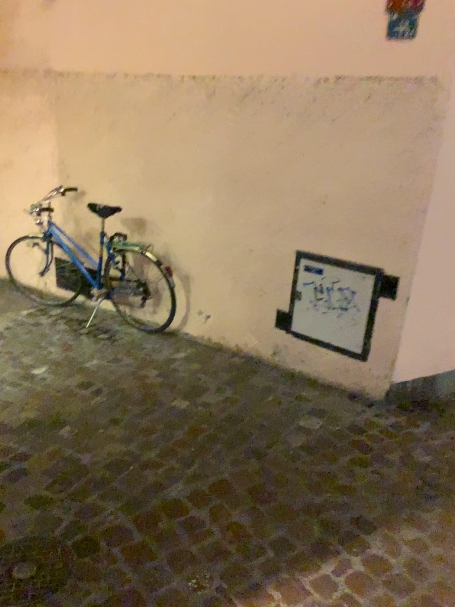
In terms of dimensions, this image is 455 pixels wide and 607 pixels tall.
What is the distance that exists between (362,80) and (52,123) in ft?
9.16

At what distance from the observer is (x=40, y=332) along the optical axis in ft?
12.0

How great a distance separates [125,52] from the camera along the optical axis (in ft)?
11.7

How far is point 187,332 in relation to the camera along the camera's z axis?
370cm

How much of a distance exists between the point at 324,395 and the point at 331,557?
120 cm

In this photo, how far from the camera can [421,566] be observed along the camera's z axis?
5.62ft

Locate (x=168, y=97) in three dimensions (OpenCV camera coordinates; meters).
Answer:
(-0.39, -1.34, 3.39)

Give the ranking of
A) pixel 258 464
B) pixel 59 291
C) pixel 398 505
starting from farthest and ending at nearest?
pixel 59 291, pixel 258 464, pixel 398 505

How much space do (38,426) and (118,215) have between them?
1.96 m

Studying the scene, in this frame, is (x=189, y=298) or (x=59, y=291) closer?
(x=189, y=298)

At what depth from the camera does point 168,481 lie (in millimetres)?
2031

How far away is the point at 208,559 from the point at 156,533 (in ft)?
0.69

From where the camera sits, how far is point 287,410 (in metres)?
2.66

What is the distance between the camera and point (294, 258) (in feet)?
9.90

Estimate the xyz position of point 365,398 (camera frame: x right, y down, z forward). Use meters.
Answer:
(0.78, 0.57, 2.83)

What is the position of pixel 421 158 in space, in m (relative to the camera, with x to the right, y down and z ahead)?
(0.94, -0.67, 2.44)

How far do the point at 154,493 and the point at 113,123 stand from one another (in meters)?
2.81

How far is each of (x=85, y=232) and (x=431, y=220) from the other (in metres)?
2.65

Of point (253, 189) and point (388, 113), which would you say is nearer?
point (388, 113)

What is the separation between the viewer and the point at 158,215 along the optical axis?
3678 millimetres

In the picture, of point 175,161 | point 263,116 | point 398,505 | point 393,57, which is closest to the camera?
point 398,505

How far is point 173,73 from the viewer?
3.33 metres
